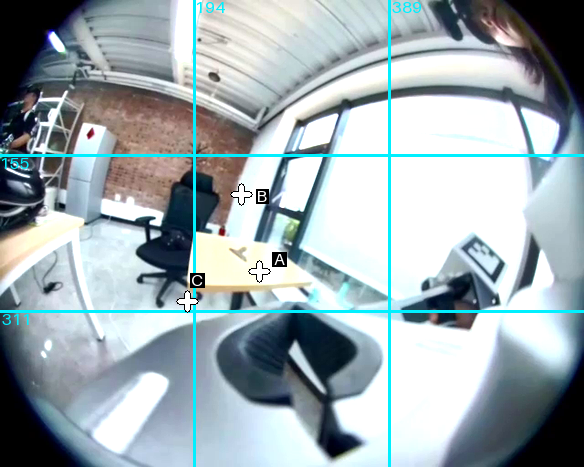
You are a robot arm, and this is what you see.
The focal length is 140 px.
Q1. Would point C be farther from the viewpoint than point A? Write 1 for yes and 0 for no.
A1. 1

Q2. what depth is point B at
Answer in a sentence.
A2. From the viewpoint of this photo, point B is 243.0 centimeters away.

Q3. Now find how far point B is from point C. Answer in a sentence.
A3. Point C and point B are 195.9 centimeters apart.

